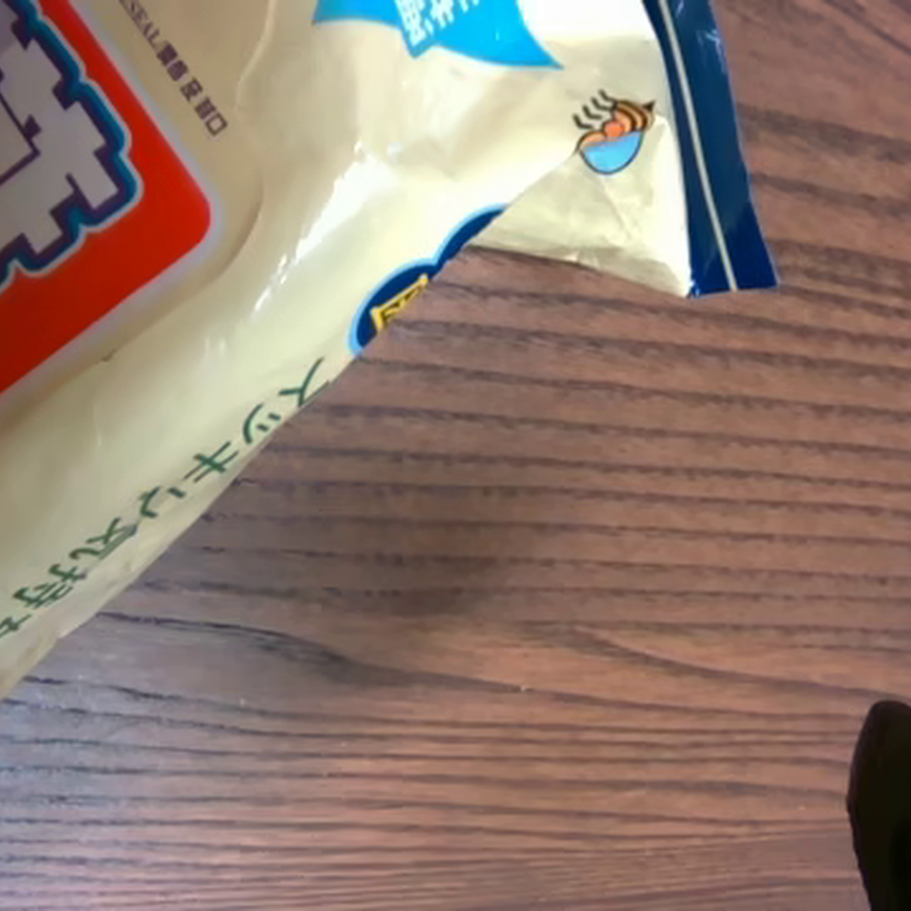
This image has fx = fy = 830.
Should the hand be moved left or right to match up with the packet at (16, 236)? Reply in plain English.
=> In the photo, the packet at (16, 236) is found to the left of the gripper.
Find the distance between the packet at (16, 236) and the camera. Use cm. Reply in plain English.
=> From the lens, the packet at (16, 236) is about 7.2 centimeters away.
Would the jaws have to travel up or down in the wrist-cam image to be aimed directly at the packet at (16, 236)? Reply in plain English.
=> In my own camera frame, to point at the packet at (16, 236) I have to go up.
